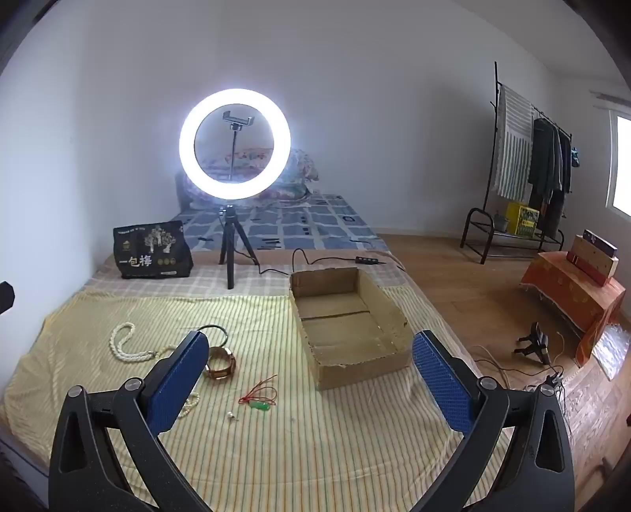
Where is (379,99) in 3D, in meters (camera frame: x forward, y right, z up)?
(1.453, 0.510, 1.211)

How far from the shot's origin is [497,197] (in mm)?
1670

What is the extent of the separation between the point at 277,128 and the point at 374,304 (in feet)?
1.38

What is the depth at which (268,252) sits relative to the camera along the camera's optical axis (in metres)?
0.75

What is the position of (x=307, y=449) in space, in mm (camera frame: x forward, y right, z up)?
(240, -5, -237)

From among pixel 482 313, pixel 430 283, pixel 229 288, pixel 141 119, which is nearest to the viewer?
pixel 229 288

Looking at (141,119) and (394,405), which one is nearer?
(394,405)

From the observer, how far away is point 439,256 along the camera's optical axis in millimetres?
1624

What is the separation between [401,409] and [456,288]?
46.49 inches

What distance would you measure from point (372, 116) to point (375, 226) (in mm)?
891

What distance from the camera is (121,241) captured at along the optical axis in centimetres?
52.6

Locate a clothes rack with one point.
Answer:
[529,166]

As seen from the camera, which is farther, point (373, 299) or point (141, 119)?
point (141, 119)

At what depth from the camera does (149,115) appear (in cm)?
74.5

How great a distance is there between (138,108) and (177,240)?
673 millimetres

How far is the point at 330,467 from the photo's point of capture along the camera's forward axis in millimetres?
217

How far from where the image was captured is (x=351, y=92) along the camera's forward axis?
56.31 inches

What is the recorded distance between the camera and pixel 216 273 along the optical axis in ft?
2.05
